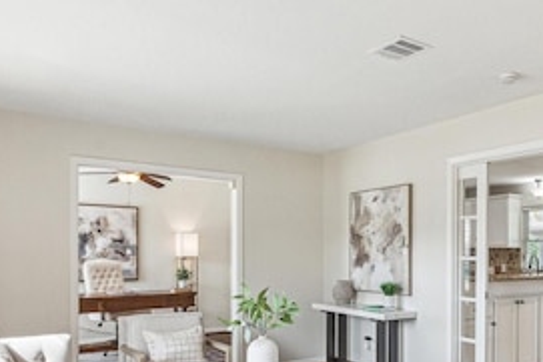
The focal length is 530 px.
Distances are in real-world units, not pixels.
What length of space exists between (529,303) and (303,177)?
2.81 m

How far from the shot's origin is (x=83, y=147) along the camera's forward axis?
5.11m

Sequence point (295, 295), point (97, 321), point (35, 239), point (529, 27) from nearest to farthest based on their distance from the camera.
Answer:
point (529, 27) < point (35, 239) < point (295, 295) < point (97, 321)

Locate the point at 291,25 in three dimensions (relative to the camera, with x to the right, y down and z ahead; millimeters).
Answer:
(135, -759, 2851)

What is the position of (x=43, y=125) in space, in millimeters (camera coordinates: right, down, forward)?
(-1813, -403, 5015)

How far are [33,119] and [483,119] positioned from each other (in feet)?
12.1

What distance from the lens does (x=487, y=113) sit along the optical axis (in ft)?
13.4

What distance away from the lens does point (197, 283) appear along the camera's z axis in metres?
8.20

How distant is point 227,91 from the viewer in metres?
4.02

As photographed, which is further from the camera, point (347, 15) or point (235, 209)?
point (235, 209)

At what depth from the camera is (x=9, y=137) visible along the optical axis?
488 cm

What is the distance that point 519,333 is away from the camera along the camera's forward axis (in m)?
4.67

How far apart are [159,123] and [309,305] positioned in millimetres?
2491

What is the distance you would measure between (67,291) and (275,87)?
2566 mm

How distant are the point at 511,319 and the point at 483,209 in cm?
133

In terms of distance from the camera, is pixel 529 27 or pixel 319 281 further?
pixel 319 281

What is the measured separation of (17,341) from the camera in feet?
11.3

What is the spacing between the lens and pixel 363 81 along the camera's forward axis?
3.61 m

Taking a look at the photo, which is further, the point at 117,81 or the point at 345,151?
the point at 345,151

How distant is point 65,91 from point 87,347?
3715mm

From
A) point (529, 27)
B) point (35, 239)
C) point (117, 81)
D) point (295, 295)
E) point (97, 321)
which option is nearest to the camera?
point (529, 27)

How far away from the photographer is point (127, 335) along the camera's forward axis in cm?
427

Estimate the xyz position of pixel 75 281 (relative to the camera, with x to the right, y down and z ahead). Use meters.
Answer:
(-1.61, 0.90, 4.87)
